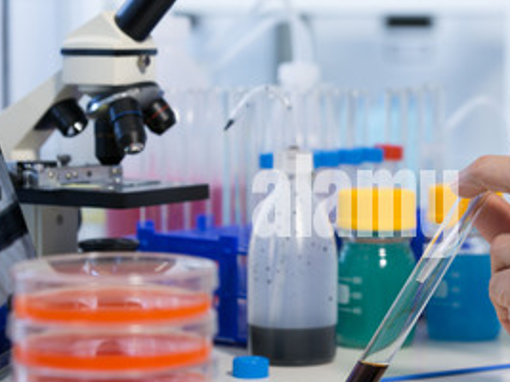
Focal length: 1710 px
Question: Depth reading at the clear petri dish lid seen at (x=115, y=272)? Roughly is fine. Write numbers in words.
Answer: Eighty-four centimetres

Question: Estimate how far from the lens the blue liquid bottle seen at (x=461, y=285) is. Roughly is fine. Write numbers in words.
Answer: One hundred eighteen centimetres

Question: Which has the larger distance to the camera, the point at (x=509, y=277) or the point at (x=381, y=211)?
Answer: The point at (x=381, y=211)

Question: Say the depth of the white plastic bottle seen at (x=293, y=272). Roughly is fine. Write numbers in words.
Answer: One hundred eight centimetres

